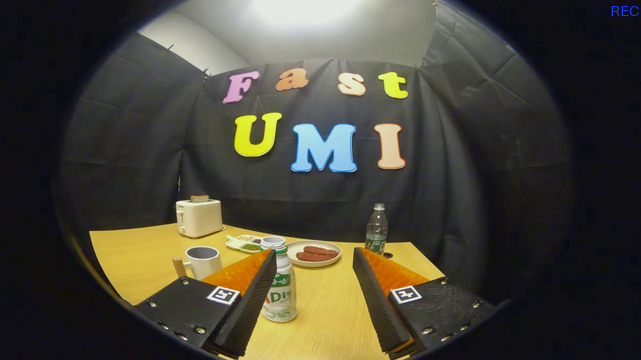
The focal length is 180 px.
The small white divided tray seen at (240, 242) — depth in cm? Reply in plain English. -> 64.0 cm, roughly.
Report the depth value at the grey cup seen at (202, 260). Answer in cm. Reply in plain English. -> The depth is 25.2 cm.
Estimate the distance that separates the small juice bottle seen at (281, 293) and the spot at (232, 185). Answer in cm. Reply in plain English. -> Approximately 99.7 cm.
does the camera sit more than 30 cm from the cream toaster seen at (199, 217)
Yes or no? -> Yes
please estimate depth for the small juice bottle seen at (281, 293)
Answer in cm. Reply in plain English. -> The depth is 19.2 cm.
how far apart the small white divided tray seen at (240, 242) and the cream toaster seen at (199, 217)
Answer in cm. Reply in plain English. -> They're about 24.4 cm apart.
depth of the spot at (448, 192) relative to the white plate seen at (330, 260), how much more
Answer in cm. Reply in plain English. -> Roughly 30.2 cm.
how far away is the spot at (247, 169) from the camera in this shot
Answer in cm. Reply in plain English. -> About 102.8 cm.
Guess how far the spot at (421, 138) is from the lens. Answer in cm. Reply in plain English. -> 89.4 cm from the camera.
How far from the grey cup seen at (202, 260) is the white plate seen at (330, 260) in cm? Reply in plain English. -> approx 34.5 cm
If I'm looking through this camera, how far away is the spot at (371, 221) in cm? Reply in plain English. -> I'd say 47.2 cm.
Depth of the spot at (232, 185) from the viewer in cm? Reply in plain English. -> About 103.4 cm from the camera.
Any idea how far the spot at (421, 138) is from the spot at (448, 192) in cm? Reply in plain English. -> About 39.3 cm, straight-line.
